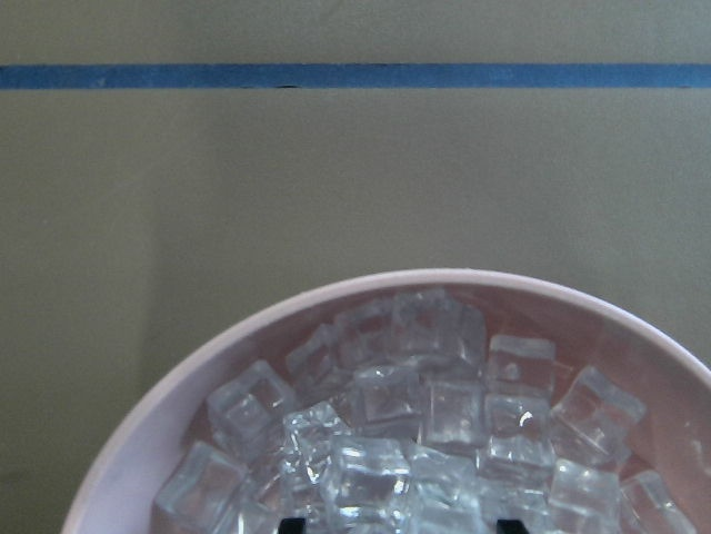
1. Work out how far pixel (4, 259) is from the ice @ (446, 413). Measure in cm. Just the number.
19.4
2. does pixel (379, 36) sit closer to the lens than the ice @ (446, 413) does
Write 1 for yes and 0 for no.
0
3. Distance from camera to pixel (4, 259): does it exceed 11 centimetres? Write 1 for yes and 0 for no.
1
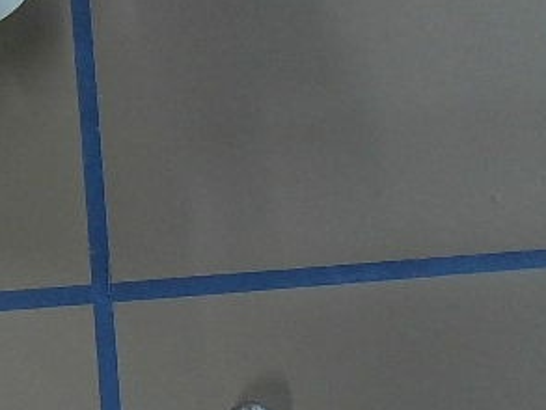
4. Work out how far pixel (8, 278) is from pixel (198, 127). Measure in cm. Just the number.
12.3
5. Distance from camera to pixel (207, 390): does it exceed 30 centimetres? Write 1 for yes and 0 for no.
1
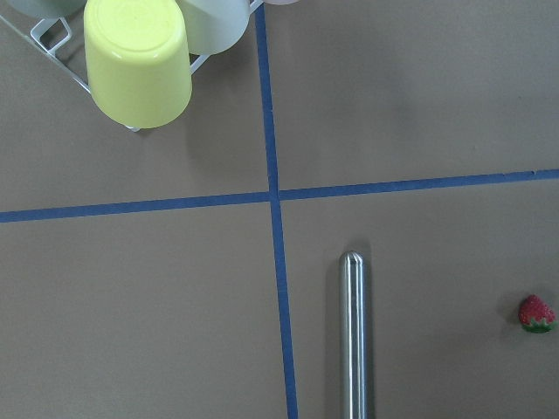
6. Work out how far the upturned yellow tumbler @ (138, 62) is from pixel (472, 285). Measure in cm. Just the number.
36.0
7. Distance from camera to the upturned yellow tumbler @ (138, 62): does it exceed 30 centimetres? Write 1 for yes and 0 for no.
0
